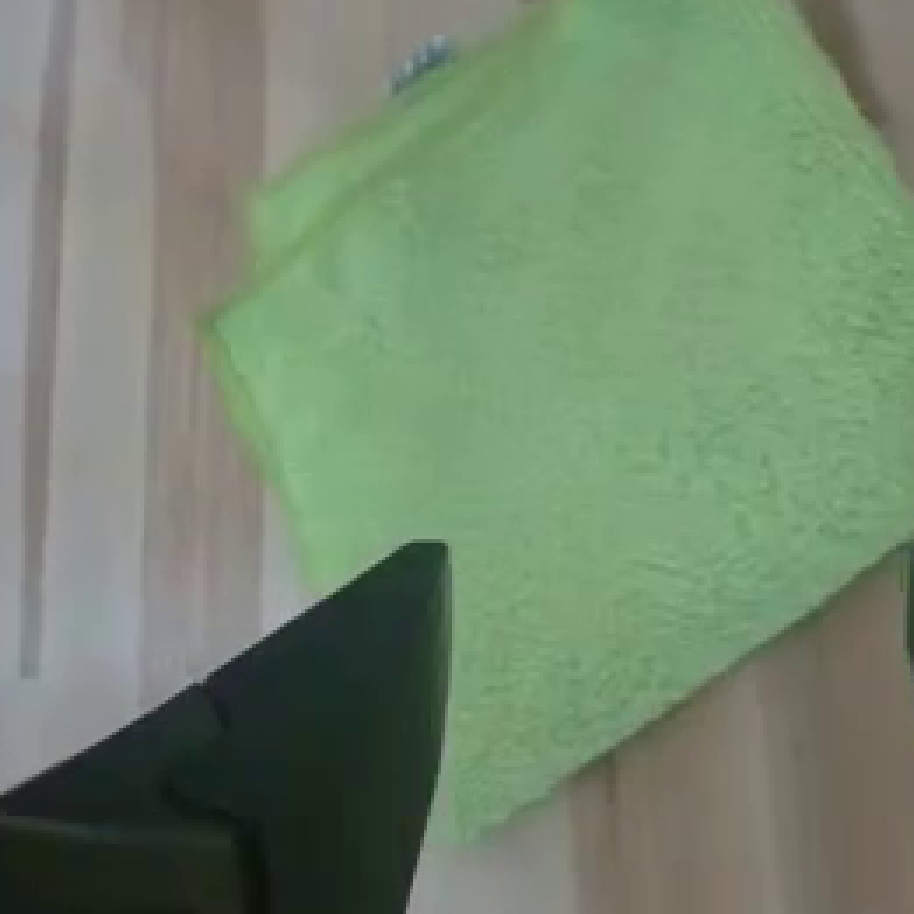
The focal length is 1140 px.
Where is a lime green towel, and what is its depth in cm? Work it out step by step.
Location: (618, 348)
Edges: (304, 559), (878, 138)
Size in pixels = √((878 − 304)² + (559 − 138)²) = 712 px
Real size ≈ 16.6 cm
Depth = focal length × real size / size in pixels = 1140 × 16.6 / 712 = 26.6 cm
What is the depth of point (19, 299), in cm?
36.9
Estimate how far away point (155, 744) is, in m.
0.066
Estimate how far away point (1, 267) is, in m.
0.378
